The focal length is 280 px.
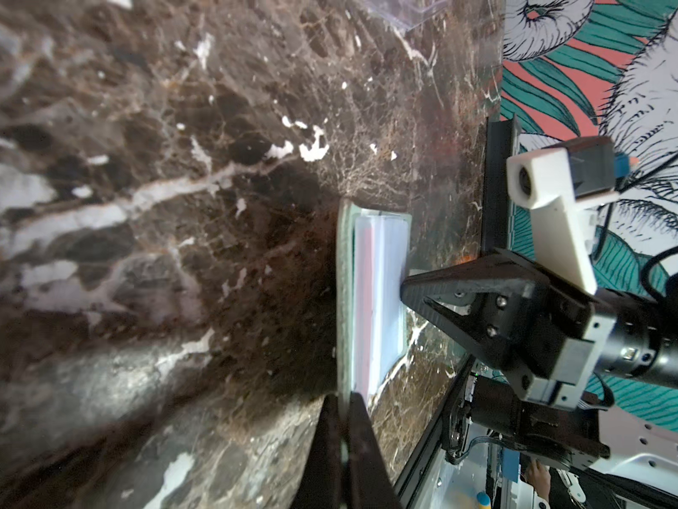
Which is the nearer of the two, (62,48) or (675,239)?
(62,48)

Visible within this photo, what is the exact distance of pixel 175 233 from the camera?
0.089 meters

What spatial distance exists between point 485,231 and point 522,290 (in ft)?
1.082

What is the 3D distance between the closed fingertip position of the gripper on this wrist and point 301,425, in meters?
0.060

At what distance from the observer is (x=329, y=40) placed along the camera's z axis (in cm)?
13.7

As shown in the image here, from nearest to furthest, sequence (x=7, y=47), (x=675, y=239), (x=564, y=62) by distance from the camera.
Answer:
(x=7, y=47), (x=675, y=239), (x=564, y=62)

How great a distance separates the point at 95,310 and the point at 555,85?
2.512 ft

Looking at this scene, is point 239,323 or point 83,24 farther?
point 239,323

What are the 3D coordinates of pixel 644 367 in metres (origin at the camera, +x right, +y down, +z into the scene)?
(0.195, 0.067, 0.182)

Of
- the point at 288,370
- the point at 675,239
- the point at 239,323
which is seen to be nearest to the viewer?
the point at 239,323

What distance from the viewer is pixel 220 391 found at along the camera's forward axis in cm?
10.6

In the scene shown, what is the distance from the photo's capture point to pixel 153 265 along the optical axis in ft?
0.277

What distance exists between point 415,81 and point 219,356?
0.226 m

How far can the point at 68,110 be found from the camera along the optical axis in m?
0.067

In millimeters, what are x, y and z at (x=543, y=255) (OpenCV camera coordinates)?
(144, 0, 199)

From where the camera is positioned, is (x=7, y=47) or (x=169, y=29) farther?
(x=169, y=29)

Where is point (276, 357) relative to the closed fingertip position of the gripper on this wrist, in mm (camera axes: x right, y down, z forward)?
(-27, -6, 31)

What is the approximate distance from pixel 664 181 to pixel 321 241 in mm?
681

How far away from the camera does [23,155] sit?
6.2 cm

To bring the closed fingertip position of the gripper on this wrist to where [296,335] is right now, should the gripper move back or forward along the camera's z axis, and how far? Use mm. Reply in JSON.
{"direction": "forward", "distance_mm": 39}

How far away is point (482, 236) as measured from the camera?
479 mm

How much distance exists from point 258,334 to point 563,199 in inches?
7.13

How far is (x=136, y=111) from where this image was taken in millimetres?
78

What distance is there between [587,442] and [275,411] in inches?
15.08

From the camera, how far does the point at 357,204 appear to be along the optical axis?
167 millimetres

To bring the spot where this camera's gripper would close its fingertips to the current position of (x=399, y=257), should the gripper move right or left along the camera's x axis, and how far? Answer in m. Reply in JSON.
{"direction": "right", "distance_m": 0.043}

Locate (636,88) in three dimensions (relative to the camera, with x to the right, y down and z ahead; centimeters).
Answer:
(52.8, -27.4, 49.2)
